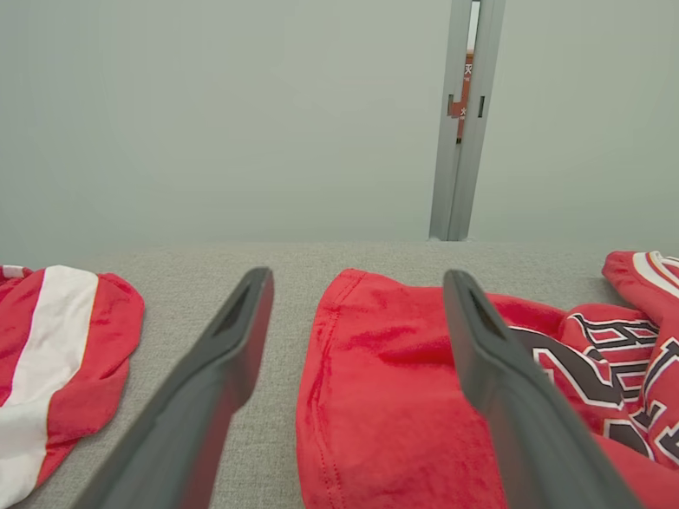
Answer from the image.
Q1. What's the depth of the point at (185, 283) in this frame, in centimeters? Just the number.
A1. 40.7

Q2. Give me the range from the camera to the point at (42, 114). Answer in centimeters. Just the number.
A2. 70.8

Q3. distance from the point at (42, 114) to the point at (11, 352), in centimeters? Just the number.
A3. 60.1

